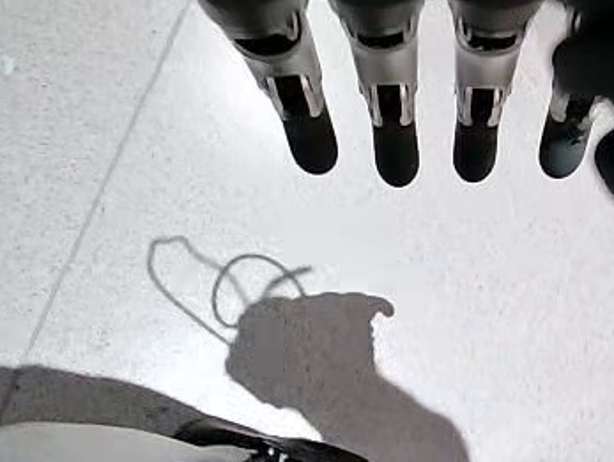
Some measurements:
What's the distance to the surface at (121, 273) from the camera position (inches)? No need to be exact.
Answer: 20 inches.
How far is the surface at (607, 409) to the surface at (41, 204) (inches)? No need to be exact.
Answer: 22 inches.
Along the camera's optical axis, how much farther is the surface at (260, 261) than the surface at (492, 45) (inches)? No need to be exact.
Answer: 15 inches.
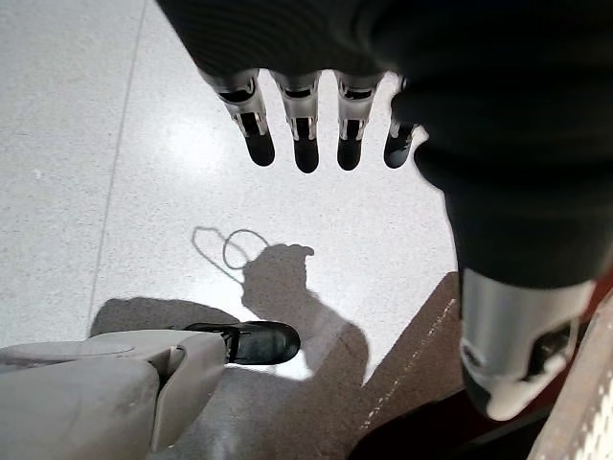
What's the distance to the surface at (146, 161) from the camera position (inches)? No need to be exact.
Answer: 20 inches.
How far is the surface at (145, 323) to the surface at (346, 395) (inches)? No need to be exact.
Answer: 14 inches.
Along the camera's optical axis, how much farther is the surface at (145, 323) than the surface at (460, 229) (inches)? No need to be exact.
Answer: 16 inches.
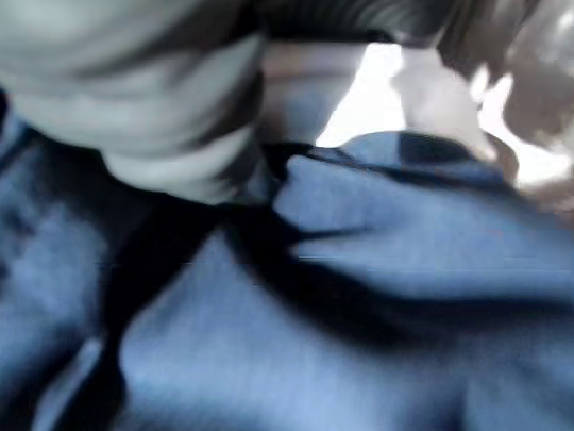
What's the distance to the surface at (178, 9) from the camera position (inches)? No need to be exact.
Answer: 3 inches.
